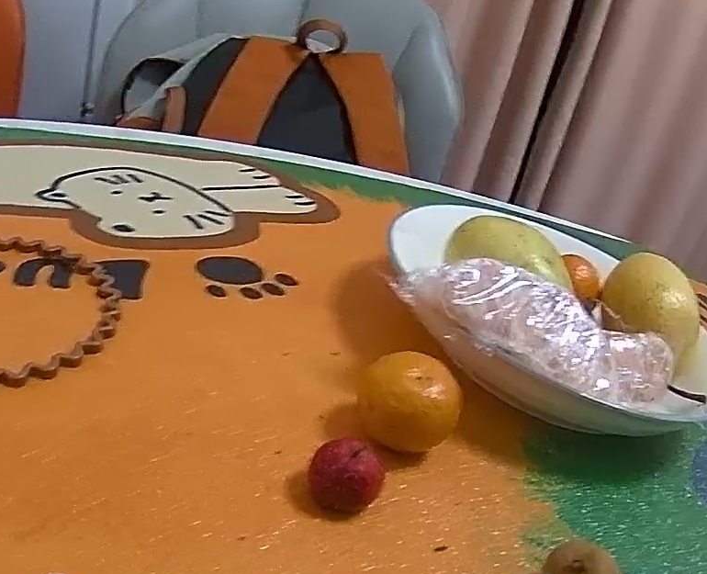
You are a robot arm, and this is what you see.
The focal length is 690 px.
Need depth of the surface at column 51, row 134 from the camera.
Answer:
Its depth is about 19.5 in.
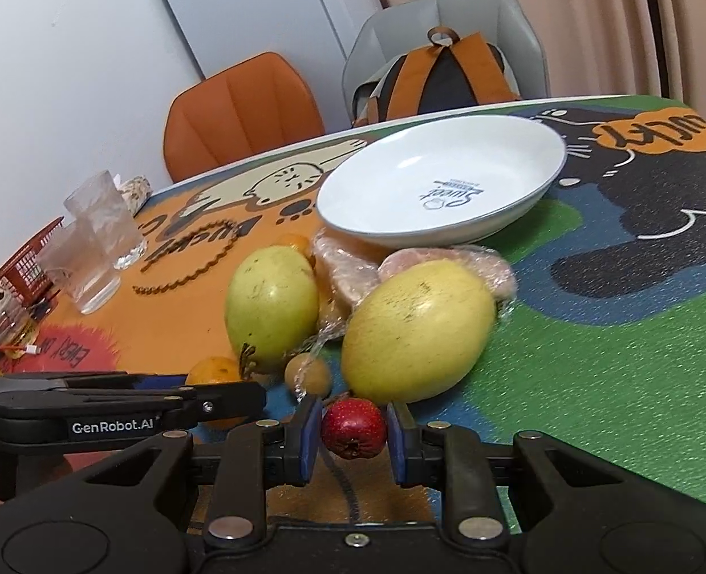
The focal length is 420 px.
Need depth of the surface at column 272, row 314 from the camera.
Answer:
Its depth is about 9.2 in.
